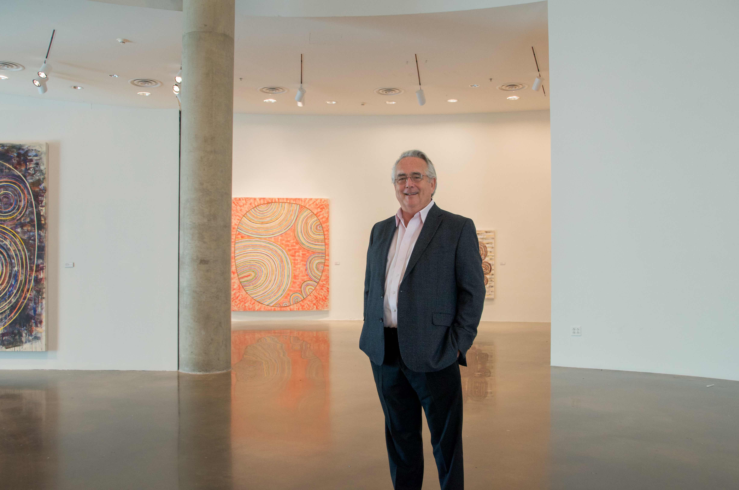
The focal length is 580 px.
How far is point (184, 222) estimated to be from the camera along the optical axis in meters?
6.59

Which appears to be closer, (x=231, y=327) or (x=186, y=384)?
(x=186, y=384)

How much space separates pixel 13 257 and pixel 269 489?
5.03 metres

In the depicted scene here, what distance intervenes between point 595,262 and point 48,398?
6035mm

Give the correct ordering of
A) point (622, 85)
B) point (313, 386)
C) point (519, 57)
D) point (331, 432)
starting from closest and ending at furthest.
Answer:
point (331, 432)
point (313, 386)
point (622, 85)
point (519, 57)

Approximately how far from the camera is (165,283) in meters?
6.76

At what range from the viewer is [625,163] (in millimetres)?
6883

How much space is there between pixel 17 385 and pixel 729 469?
6298mm

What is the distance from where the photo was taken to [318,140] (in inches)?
487

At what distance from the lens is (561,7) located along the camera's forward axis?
7.25 meters

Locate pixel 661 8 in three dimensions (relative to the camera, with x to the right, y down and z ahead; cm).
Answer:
(342, -277, 678)

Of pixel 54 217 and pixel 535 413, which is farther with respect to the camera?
pixel 54 217

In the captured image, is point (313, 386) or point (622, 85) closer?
point (313, 386)

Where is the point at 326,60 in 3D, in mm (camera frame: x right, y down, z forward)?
(-679, -2901, 9109)

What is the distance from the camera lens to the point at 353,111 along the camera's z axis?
12086 millimetres

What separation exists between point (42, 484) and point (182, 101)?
4589 mm

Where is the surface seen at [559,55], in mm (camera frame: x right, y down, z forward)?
(2390, -2379, 7270)

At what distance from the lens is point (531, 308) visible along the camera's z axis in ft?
38.8

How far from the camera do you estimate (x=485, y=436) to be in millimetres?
4203

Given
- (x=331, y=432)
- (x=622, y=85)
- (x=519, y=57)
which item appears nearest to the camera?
(x=331, y=432)

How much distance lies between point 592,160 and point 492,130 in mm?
5233

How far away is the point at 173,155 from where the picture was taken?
269 inches

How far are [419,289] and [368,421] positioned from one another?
2397 mm
